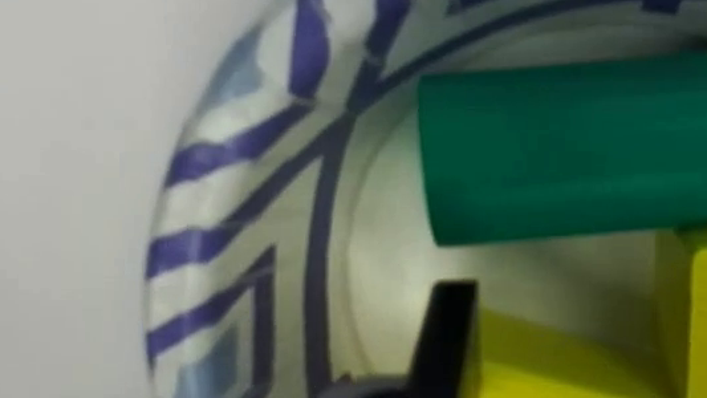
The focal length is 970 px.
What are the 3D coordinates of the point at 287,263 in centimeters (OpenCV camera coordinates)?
(-1.0, 1.1, 16.6)

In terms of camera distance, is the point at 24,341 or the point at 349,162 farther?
the point at 24,341

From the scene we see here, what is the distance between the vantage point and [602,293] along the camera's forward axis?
186 millimetres

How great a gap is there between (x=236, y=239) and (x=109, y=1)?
0.213ft

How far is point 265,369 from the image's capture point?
16.4cm

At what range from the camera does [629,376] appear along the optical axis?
17.4 centimetres

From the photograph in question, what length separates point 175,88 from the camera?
19.4cm

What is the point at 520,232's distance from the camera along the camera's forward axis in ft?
0.521

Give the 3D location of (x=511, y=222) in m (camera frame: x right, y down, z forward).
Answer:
(0.026, 0.004, 0.157)

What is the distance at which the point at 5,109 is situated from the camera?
0.201m

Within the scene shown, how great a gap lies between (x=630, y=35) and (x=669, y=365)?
0.203 feet

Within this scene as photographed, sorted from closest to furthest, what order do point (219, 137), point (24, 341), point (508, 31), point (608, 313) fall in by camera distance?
point (219, 137)
point (508, 31)
point (608, 313)
point (24, 341)

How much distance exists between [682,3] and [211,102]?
0.249ft

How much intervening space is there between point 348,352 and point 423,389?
0.064m

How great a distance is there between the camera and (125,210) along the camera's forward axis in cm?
20.2

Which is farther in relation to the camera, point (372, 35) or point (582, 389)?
point (582, 389)

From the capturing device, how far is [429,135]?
15.6 centimetres

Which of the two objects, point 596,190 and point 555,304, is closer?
point 596,190

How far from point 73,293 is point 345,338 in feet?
0.190

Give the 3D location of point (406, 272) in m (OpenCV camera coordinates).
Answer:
(0.010, 0.014, 0.188)

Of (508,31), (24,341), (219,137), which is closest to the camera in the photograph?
(219,137)

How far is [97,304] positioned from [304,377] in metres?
0.055

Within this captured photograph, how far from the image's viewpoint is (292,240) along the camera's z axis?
0.166m
